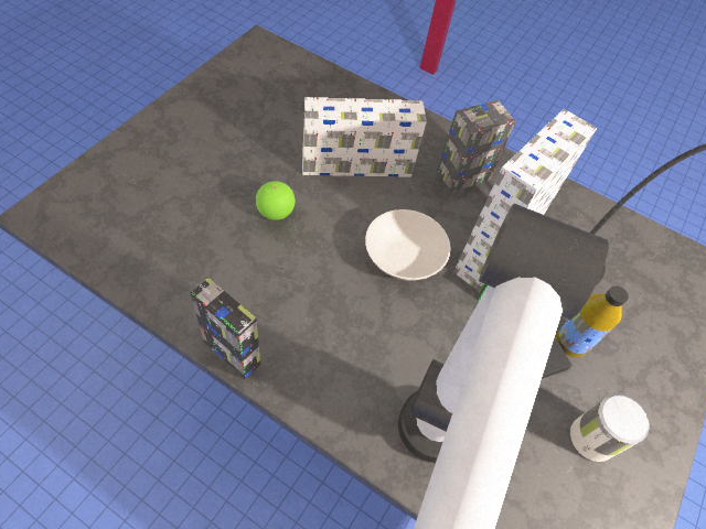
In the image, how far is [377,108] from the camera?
1086 mm

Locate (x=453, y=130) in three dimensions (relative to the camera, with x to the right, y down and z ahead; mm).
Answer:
(199, -264, 1119)

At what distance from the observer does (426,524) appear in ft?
1.621

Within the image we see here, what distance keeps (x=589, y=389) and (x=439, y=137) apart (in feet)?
2.056

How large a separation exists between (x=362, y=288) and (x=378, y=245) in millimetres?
98

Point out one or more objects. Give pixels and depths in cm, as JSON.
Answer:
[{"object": "can", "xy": [609, 428], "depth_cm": 83.0}, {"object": "box", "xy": [227, 327], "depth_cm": 80.3}]

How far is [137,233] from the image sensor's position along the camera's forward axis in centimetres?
106.5

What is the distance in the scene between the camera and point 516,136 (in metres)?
2.203

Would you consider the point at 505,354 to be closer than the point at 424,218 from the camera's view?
Yes

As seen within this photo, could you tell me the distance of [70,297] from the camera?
1.635 metres

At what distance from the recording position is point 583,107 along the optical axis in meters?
2.336

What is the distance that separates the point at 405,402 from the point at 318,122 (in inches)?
21.11

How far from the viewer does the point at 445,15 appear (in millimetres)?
2139

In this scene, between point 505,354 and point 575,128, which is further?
point 575,128

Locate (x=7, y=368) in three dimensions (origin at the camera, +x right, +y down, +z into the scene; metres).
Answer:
(-0.931, 0.281, 1.501)

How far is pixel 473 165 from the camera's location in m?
1.154

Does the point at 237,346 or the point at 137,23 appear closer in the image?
the point at 237,346

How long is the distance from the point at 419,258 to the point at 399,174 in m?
0.213
